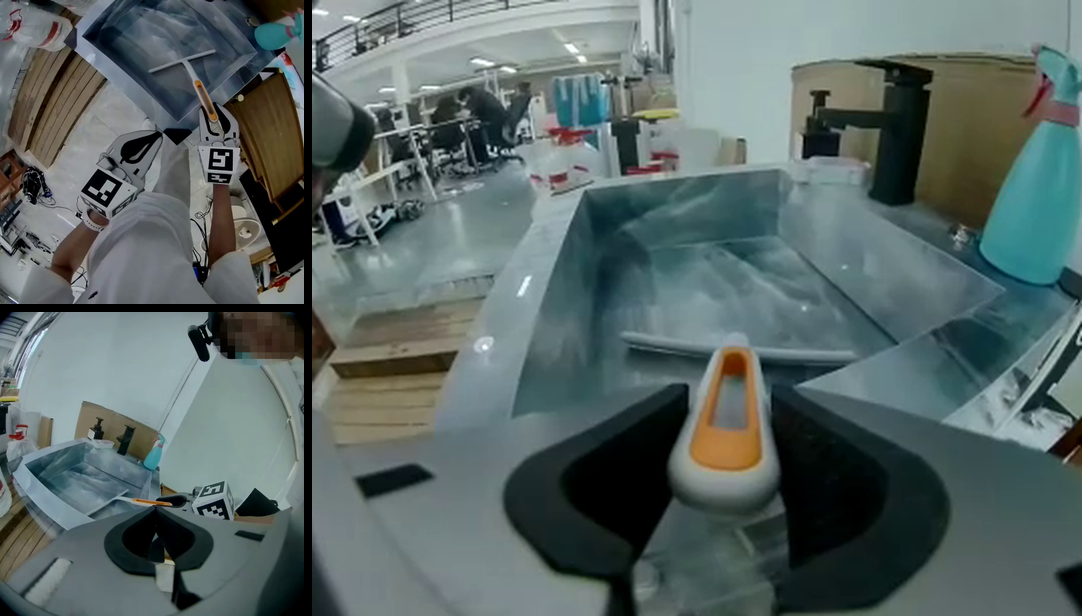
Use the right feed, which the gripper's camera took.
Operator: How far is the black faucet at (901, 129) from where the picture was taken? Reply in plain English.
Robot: Depth: 25.8cm.
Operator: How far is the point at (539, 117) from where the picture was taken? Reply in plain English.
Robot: Depth: 455.1cm.
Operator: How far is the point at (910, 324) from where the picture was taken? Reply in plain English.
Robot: Depth: 27.8cm.
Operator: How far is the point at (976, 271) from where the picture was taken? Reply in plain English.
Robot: Depth: 18.9cm.
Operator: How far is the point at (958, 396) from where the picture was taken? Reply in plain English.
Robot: Depth: 11.7cm.
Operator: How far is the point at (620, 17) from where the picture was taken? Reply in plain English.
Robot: Depth: 372.9cm.
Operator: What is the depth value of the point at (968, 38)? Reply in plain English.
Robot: 18.8cm from the camera.
